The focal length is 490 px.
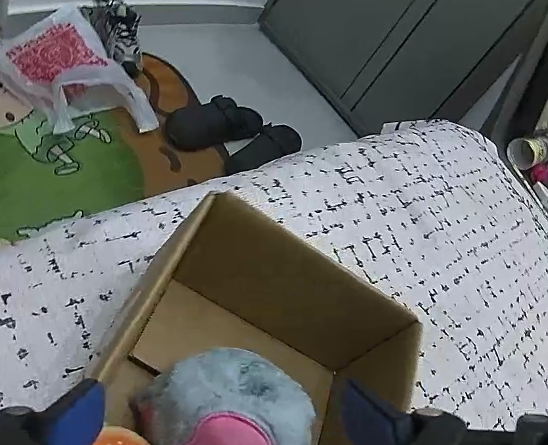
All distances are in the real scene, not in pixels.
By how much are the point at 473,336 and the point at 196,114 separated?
0.84 metres

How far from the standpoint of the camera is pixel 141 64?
3.767 feet

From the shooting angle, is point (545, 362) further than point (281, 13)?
No

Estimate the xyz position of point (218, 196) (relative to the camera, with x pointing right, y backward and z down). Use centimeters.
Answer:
(-3.1, -27.7, -1.5)

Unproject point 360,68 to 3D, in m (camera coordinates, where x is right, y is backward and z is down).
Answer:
(0.272, -1.446, -0.478)

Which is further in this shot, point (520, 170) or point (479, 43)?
point (479, 43)

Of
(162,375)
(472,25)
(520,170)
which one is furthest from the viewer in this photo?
(472,25)

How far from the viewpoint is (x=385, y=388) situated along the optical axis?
278 mm

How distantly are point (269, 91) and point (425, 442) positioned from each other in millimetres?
1416

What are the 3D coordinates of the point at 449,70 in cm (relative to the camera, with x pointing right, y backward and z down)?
(48.9, -125.1, -42.5)

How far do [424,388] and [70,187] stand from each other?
0.75 m

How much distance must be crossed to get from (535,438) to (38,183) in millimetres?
926

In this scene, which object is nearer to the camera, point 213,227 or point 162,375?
point 162,375

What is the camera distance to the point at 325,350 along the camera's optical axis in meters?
0.33

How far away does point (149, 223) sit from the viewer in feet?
1.15

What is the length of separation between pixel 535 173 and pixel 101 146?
884 millimetres

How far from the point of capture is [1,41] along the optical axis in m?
1.03

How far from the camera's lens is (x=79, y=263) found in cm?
30.3

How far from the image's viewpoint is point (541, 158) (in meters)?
0.87

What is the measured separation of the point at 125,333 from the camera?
20.3 cm

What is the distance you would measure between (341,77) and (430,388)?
1.27 metres

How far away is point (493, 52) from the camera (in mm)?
1151

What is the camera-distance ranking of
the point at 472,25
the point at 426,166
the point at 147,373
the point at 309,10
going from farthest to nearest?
the point at 309,10 > the point at 472,25 > the point at 426,166 > the point at 147,373
